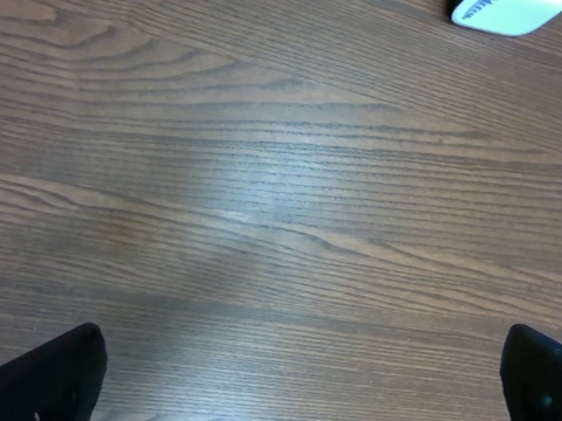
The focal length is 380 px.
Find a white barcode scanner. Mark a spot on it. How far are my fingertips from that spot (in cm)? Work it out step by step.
Where the fingertips would meet: at (292, 345), depth ≈ 9.5 cm
White barcode scanner: at (512, 18), depth ≈ 32.9 cm
Forward = object depth - fingertip depth = 32.9 - 9.5 = 23.4 cm
Right of the fingertips ≈ 18.9 cm
Down from the fingertips ≈ -20.3 cm
Distance = √(forward² + right² + down²) = √(23.4² + 18.9² + (-20.3)²) = 36.3 cm
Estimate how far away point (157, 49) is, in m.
0.287
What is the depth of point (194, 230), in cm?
29.6
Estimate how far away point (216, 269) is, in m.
0.301
